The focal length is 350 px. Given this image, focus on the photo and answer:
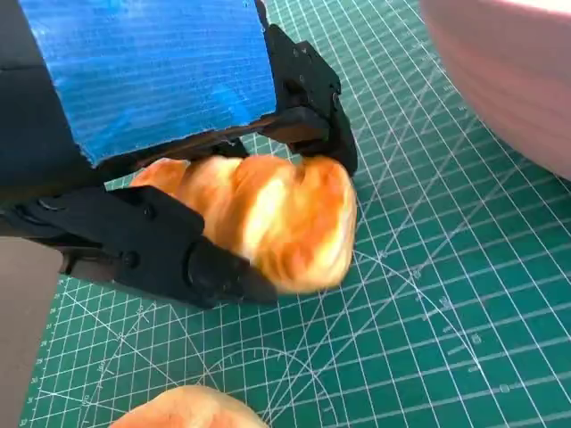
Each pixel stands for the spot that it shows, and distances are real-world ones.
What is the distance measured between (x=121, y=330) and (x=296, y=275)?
113mm

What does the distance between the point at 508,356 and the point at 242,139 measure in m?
0.183

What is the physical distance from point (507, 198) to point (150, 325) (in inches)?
6.96

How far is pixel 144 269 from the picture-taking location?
0.081 meters

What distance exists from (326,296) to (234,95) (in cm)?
10.3

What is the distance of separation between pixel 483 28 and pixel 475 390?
107 millimetres

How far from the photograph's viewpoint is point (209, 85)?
6.8 cm

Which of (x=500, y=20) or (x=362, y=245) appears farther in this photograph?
(x=362, y=245)

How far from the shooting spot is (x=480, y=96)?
0.094 meters

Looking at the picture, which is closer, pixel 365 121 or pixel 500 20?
pixel 500 20

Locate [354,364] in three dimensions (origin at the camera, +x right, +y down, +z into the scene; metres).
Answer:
(0.027, 0.056, 0.132)

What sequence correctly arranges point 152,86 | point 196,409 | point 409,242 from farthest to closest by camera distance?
point 409,242 → point 196,409 → point 152,86

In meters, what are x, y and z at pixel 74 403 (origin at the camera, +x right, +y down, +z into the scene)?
(-0.103, 0.092, 0.170)

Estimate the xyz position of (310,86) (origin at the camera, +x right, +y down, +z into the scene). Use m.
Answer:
(0.008, -0.041, 0.109)

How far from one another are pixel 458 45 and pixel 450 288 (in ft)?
0.289

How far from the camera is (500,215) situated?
0.142 meters

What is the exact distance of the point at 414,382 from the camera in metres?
0.122

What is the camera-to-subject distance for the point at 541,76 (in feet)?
0.230

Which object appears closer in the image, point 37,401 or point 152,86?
point 152,86

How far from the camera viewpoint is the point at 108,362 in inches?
6.91

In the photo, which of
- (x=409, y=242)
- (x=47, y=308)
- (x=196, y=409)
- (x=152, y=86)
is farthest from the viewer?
(x=47, y=308)

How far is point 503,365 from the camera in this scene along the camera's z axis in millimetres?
115

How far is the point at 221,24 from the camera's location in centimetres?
6.8
